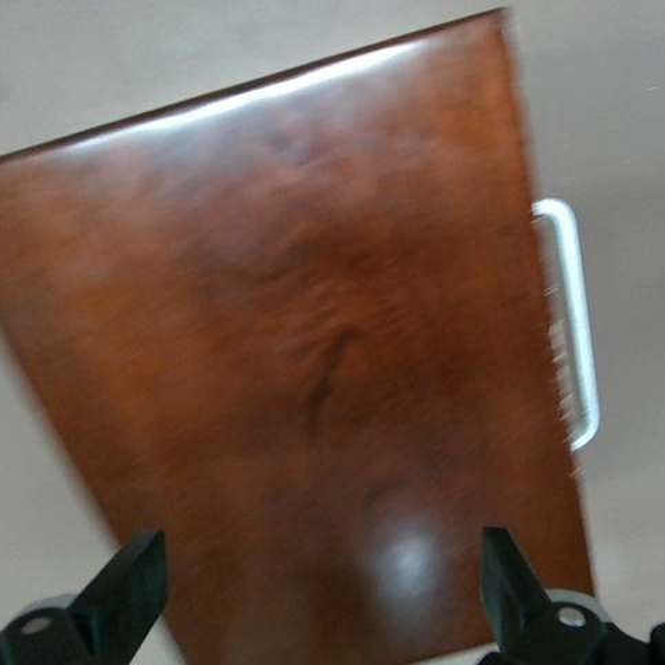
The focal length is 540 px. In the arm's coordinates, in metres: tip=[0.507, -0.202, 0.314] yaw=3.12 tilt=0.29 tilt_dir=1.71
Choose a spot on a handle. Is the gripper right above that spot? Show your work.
Handle: pixel (554, 218)
Going straight down, the gripper lands at: (324, 383)
Offset right in the image: about 0.197 m
Offset up in the image: about 0.041 m
Image right, in the arm's axes = (cos(yaw), sin(yaw)) = (cos(3.12), sin(3.12)) = (-1.000, 0.022)
Image up, in the arm's axes = (-sin(yaw), cos(yaw)) = (-0.022, -1.000)
Move = offset right * image right + offset up * image up = 0.197 * (-1.000, 0.022) + 0.041 * (-0.022, -1.000) = (-0.198, -0.037) m
New position = tip + move = (0.507, -0.202) + (-0.198, -0.037) = (0.309, -0.239) m
Length of the move = sqrt((-0.198)^2 + (-0.037)^2) = 0.201 m
Lined up (within 0.02 m)? 0.201 >= 0.02, so no
